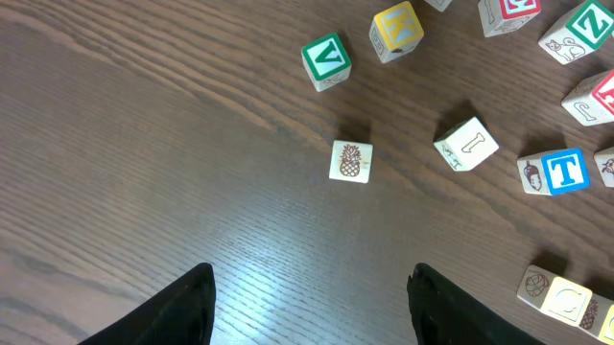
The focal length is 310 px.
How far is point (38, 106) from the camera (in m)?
0.282
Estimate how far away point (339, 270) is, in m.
0.267
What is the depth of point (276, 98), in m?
0.271
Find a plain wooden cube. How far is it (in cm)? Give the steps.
Pixel: (350, 159)
Opposite edges: (331, 159), (371, 164)
Size in the image = √((371 − 331)² + (164 − 159)²) = 40 px
Real size ≈ 3.0 cm
Distance from the camera = focal length × real size ÷ size in the image = 310 × 3.0 ÷ 40 = 23.2 cm
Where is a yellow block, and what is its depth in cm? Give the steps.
Pixel: (397, 22)
Opposite edges: (382, 34), (417, 17)
Size in the image = √((417 − 382)² + (34 − 17)²) = 39 px
Real size ≈ 2.9 cm
Distance from the camera = focal length × real size ÷ size in the image = 310 × 2.9 ÷ 39 = 23.1 cm
